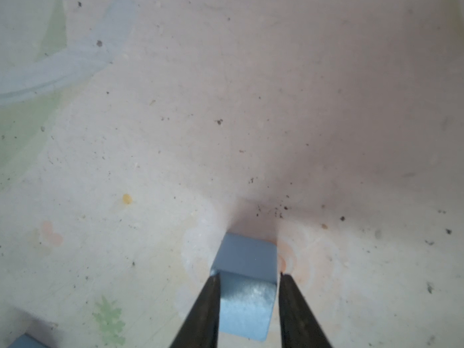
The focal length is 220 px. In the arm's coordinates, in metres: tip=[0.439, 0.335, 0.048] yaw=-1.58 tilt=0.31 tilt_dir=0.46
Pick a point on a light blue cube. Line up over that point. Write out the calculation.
Light blue cube: pixel (245, 262)
Going straight down, the gripper lands at: (246, 287)
Offset right in the image ~ -0.002 m
Offset up in the image ~ 0.006 m
Image right, in the arm's axes = (cos(yaw), sin(yaw)) = (cos(-1.58), sin(-1.58)) = (-0.009, -1.000)
Image up, in the arm's axes = (-sin(yaw), cos(yaw)) = (1.000, -0.009)
Move = offset right * image right + offset up * image up = -0.002 * (-0.009, -1.000) + 0.006 * (1.000, -0.009) = (0.006, 0.002) m
New position = tip + move = (0.439, 0.335) + (0.006, 0.002) = (0.445, 0.337) m
Distance to move = sqrt(0.006**2 + 0.002**2) = 0.006 m
Already lined up (within 0.02 m)? 0.006 < 0.02, so yes
